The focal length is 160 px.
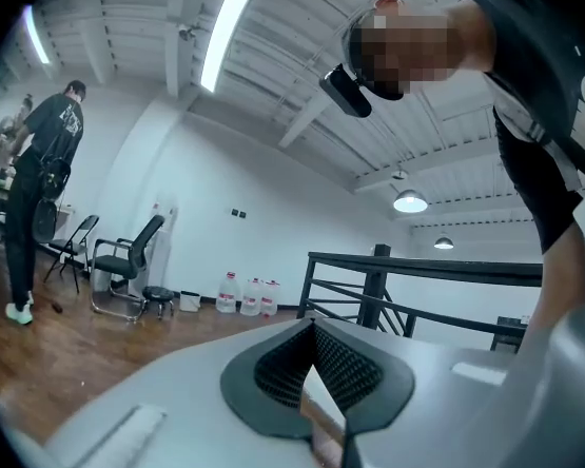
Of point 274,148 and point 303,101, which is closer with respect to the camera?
point 303,101

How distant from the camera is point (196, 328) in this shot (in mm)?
1252

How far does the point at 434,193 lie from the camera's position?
2856 mm

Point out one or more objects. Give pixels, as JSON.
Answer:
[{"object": "person", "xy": [39, 179]}]

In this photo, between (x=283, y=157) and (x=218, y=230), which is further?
(x=283, y=157)

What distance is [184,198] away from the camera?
1.967m

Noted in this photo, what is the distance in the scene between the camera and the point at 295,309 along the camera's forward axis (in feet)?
8.419

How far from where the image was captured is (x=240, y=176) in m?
2.363

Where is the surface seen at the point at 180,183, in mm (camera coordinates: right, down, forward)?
(-1540, -698, 1941)

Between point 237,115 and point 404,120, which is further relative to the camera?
point 237,115

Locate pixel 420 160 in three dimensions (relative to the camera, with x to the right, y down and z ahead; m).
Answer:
(2.160, -1.317, 2.124)

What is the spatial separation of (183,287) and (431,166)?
13.631 feet

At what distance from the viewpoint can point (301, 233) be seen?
2.774 m

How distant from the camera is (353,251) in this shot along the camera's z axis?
10.875ft

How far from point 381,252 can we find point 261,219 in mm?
1772

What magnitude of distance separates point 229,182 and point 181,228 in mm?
927

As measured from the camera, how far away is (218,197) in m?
2.194

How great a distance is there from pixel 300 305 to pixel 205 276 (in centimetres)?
152.3
